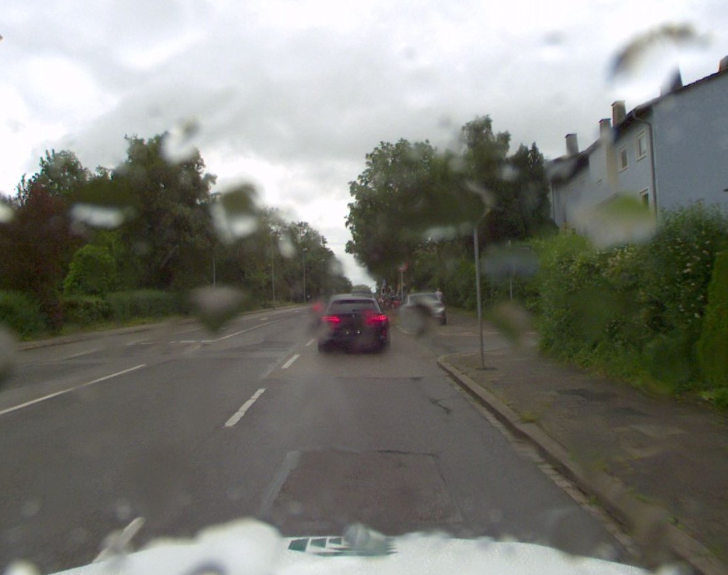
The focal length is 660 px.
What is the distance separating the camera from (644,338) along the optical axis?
9593 millimetres

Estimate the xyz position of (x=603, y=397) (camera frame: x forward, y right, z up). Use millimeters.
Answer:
(8199, 2915, -1340)

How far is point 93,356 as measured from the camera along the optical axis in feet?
53.6

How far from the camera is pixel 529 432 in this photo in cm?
678

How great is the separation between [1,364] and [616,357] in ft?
42.0

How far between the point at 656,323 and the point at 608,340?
47.2 inches

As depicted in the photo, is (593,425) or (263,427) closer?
(593,425)

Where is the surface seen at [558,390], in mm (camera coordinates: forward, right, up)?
(8824, 2554, -1344)

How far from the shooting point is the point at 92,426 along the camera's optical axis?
723 cm

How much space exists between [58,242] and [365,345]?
19.3 metres

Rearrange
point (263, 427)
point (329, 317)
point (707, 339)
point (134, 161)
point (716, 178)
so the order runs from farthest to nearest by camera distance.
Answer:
point (134, 161), point (716, 178), point (329, 317), point (707, 339), point (263, 427)

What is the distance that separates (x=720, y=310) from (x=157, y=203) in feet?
140

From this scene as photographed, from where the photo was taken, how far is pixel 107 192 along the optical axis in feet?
157

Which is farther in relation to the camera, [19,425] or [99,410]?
[99,410]

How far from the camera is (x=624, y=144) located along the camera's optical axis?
3378cm

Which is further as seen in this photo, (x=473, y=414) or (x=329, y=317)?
(x=329, y=317)

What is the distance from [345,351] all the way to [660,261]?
345 inches

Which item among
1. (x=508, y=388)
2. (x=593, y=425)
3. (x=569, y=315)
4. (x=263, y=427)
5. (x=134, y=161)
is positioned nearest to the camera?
(x=593, y=425)

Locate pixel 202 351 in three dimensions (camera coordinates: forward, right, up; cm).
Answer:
(1679, -423, -163)

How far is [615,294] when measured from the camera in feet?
32.5

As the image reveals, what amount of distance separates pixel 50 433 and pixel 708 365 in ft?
24.7

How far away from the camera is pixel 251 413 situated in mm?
7960

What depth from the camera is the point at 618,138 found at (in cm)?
3420
